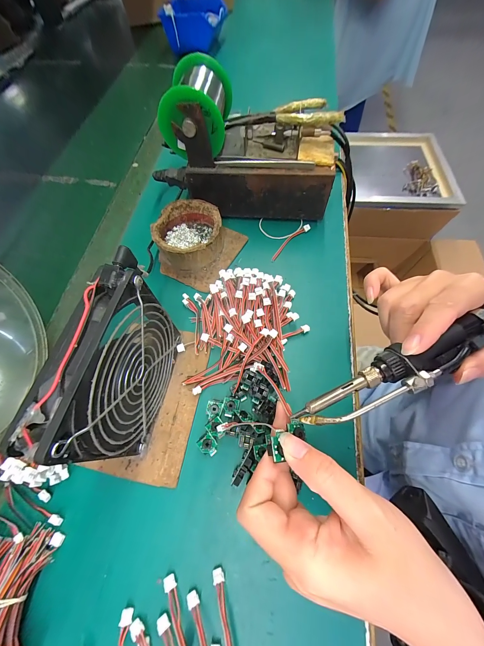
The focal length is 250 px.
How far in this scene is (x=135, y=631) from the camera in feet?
0.567

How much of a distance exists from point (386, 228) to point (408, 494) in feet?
3.305

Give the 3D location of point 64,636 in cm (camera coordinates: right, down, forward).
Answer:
(-12.9, 22.7, 17.8)

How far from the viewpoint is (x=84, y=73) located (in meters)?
0.696

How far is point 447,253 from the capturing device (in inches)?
40.32

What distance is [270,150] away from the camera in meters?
0.299

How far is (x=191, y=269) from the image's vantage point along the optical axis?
307 mm

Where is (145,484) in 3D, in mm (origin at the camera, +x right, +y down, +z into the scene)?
(-85, 141, 215)

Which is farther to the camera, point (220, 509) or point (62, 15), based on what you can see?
point (62, 15)

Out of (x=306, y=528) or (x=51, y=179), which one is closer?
(x=306, y=528)

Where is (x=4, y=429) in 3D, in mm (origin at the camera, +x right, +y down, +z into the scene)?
(-205, 92, 212)

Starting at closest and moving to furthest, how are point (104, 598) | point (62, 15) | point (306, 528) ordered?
1. point (306, 528)
2. point (104, 598)
3. point (62, 15)

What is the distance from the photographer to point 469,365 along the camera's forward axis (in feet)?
0.499

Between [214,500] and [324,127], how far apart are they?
1.316ft

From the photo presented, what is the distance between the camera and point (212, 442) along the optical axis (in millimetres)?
223

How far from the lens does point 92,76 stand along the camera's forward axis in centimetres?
71.2

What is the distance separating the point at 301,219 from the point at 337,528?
33.0 cm

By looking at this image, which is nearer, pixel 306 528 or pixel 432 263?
pixel 306 528

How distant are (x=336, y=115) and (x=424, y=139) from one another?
1168 millimetres

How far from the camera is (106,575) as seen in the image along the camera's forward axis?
0.628 feet

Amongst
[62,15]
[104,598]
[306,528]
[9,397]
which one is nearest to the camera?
[306,528]

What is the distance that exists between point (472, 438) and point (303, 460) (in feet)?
0.499

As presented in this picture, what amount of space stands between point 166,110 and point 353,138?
1118 mm
